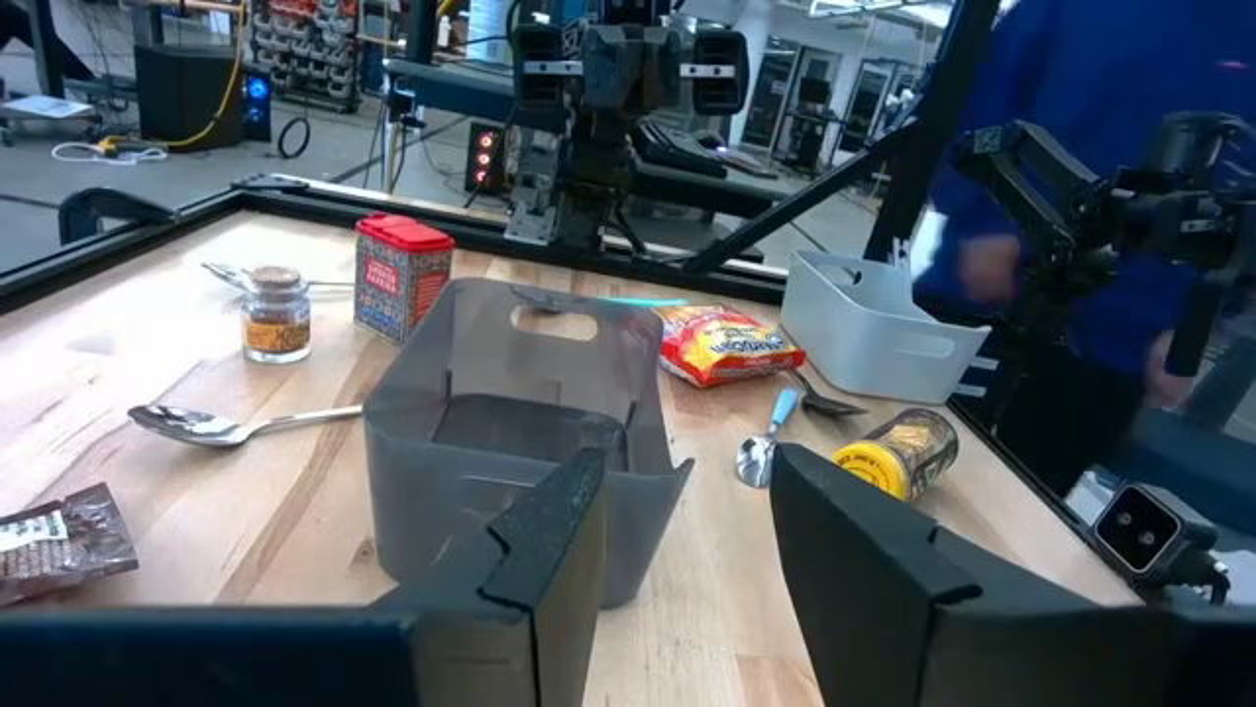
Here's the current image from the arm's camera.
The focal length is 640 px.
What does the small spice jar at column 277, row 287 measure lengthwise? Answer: I'd guess 6 cm.
